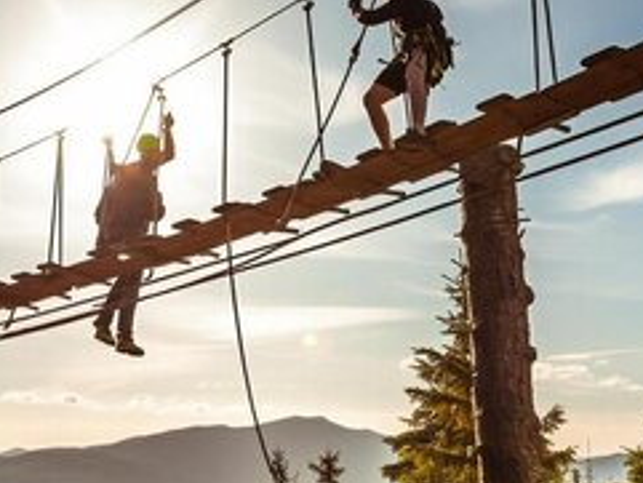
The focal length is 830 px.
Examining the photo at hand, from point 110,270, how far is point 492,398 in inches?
179

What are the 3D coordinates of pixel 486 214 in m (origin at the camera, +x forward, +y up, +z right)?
(5.84, 0.18, 1.11)

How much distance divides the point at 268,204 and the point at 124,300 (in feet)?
7.80

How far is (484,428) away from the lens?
5575 mm

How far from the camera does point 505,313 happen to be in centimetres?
572

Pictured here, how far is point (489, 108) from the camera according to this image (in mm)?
5812

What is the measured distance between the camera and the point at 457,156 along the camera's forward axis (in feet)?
20.8

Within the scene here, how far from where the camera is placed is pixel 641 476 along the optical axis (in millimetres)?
22661

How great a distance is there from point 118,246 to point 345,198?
8.22 ft

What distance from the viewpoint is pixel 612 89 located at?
5.59 metres

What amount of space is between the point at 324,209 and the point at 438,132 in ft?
4.57

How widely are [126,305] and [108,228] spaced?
89 centimetres

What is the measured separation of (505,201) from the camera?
5.91m

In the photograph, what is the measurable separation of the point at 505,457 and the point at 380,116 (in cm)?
304

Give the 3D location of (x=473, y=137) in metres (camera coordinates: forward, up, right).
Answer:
(6.15, 0.75, 1.07)

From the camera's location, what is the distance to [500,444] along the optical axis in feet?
18.0

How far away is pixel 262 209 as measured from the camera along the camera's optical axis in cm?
716

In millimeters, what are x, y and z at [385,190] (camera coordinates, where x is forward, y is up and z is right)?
(6750, 404, 491)
